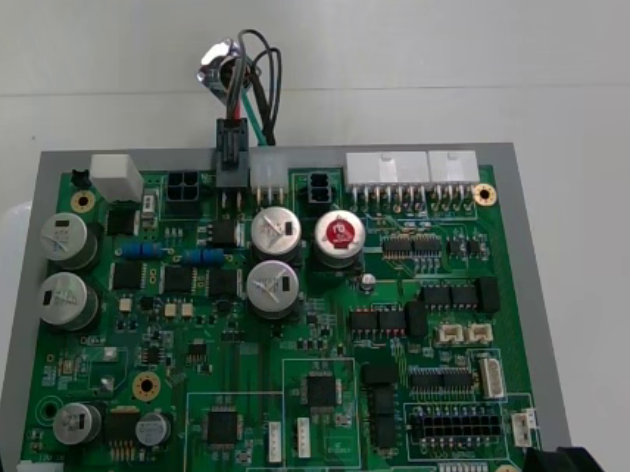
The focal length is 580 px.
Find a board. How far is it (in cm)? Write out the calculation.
Pixel: (398, 455)
Edges: (32, 375), (528, 377)
Size in the image = sqrt((528 - 32)^2 + (377 - 375)^2) = 496 px
True size ≈ 17.3 cm
Depth = focal length * true size / size in the image = 580 * 17.3 / 496 = 20.2 cm
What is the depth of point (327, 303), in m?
0.21
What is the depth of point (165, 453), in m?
0.19
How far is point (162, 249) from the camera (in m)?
0.22
